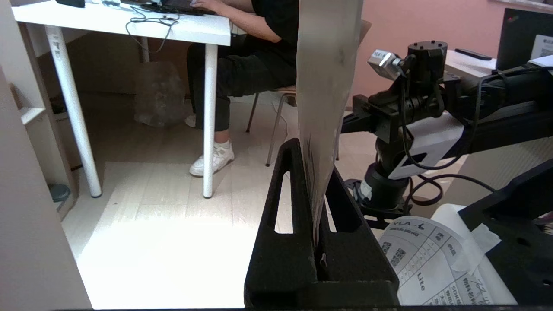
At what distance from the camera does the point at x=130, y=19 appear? 87.3 centimeters or so.
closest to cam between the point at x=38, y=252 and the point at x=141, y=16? Closer: the point at x=38, y=252
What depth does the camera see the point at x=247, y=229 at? 120.3 centimeters from the camera.
